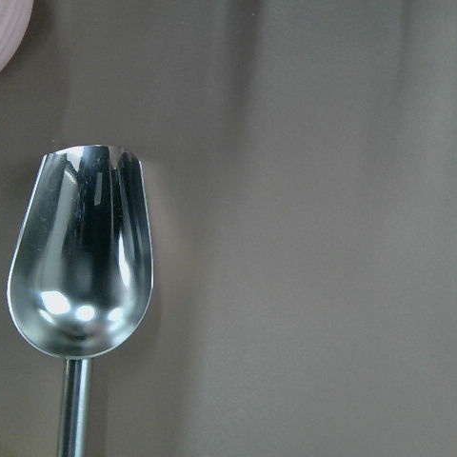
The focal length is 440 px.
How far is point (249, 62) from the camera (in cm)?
31.0
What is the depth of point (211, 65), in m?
0.31
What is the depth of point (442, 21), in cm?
30.2
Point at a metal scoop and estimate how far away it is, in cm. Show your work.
Location: (81, 268)
Endpoints: (9, 301), (149, 301)
Size in the image = 149 - 9 = 140 px
True size ≈ 9.0 cm
Depth = focal length * true size / size in the image = 440 * 9.0 / 140 = 28.3 cm
